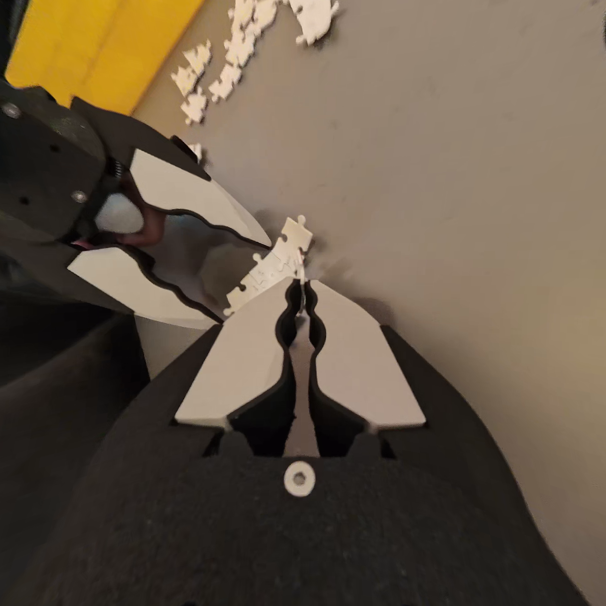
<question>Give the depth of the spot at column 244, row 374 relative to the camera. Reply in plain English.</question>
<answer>It's about 7.5 cm away.</answer>
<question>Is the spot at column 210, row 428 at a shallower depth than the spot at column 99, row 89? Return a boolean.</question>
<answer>true</answer>
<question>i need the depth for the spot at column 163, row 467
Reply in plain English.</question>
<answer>Depth: 5.4 cm.</answer>
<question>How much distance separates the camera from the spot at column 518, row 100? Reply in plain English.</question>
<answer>11.9 cm, roughly.</answer>
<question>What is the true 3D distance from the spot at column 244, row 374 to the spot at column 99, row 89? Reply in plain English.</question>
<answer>About 41.3 cm, straight-line.</answer>
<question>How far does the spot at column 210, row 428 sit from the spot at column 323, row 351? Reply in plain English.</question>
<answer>I get 3.9 cm.</answer>
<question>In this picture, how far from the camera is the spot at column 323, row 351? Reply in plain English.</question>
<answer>Estimated at 8.3 cm.</answer>
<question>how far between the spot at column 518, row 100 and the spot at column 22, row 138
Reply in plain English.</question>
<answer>roughly 23.7 cm</answer>
